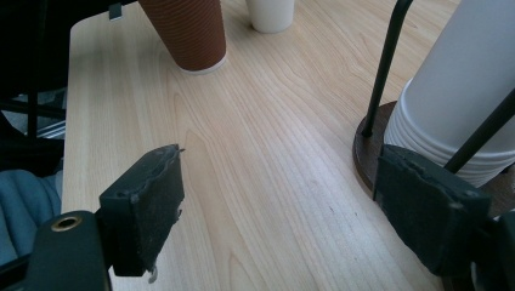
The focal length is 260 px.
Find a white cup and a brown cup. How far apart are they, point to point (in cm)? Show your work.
White cup: at (271, 12), depth ≈ 31.1 cm
Brown cup: at (186, 21), depth ≈ 25.1 cm
Gap across the image ≈ 9.3 cm
Depth gap = 31.1 - 25.1 = 6.0 cm
Total distance = √(gap across the image² + depth gap²) = √(9.3² + 6.0²) = 11.1 cm
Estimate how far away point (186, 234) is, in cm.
20.0
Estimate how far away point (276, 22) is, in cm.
32.2
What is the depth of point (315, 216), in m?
0.194
